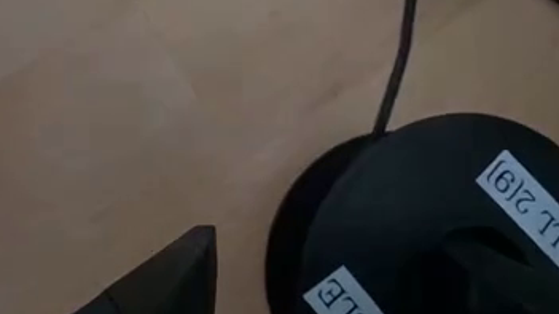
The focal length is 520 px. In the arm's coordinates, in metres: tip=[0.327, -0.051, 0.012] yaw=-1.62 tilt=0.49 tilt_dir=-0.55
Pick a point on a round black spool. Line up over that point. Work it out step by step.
Round black spool: pixel (386, 195)
Where the gripper would land: (318, 251)
Offset right in the image ≈ 0.005 m
Offset up in the image ≈ 0.012 m
Image right, in the arm's axes = (cos(yaw), sin(yaw)) = (cos(-1.62), sin(-1.62)) = (-0.049, -0.999)
Image up, in the arm's axes = (-sin(yaw), cos(yaw)) = (0.999, -0.049)
Move = offset right · image right + offset up · image up = 0.005 · (-0.049, -0.999) + 0.012 · (0.999, -0.049) = (0.012, -0.006) m
Goal = tip + move = (0.327, -0.051) + (0.012, -0.006) = (0.339, -0.057) m
Distance to move = √(0.012² + (-0.006)²) = 0.013 m
Lined up already (within 0.02 m)? 0.013 < 0.02, so yes
